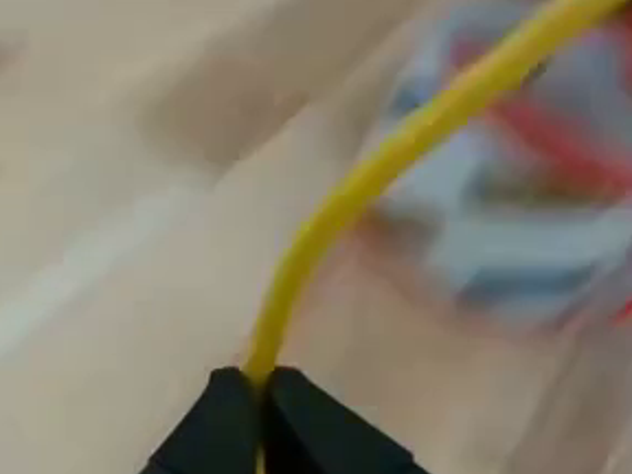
Query: How far from the camera would you say the surface at column 23, row 55 is? Answer in a sentence.
Result: The camera is separated from the surface at column 23, row 55 by 205 millimetres.
Query: In terms of distance to the camera, which is greater: the surface at column 196, row 49 or the surface at column 55, row 284? Answer in a sentence.
Result: When the surface at column 196, row 49 and the surface at column 55, row 284 are compared by camera distance, the farther is the surface at column 196, row 49.
Query: How much further away from here is the surface at column 189, row 16 than the red tape roll located at column 587, row 165? Answer in a sentence.
Result: The depth of the surface at column 189, row 16 exceeds that of the red tape roll located at column 587, row 165 by 80 millimetres.
